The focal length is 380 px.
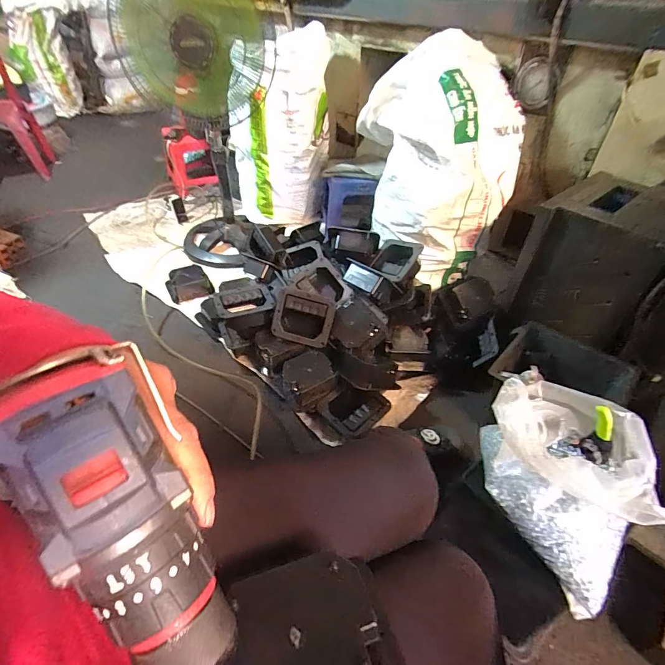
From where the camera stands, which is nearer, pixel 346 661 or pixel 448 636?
pixel 346 661

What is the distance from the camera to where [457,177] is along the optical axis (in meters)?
1.061

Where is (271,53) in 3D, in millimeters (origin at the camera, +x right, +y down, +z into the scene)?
(-203, -933, 1275)

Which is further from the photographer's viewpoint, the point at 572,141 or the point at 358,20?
the point at 358,20

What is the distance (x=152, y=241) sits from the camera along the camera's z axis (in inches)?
62.52

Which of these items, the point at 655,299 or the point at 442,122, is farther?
the point at 442,122

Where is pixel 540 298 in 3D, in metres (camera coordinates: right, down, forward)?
(0.576, -0.094, 1.056)

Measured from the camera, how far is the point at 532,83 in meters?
1.189

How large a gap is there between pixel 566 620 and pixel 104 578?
2.757 feet

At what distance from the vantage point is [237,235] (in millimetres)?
1506

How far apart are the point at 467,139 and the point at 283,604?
3.827ft

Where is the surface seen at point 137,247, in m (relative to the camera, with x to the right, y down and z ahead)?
(-0.795, -0.347, 1.555)

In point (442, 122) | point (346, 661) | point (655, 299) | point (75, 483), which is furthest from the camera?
point (442, 122)

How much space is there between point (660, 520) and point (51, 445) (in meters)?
0.551

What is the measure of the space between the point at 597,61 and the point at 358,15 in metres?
0.917

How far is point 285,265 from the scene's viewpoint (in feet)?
4.242

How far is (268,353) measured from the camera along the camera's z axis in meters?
0.968

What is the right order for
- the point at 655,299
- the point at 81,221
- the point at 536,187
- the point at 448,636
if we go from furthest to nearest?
the point at 81,221
the point at 536,187
the point at 655,299
the point at 448,636

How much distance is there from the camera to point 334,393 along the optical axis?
92.7cm

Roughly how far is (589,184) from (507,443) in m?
0.865

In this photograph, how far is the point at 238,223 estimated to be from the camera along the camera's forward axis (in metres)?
1.563

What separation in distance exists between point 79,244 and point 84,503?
5.816ft

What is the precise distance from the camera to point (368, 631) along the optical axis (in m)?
0.271
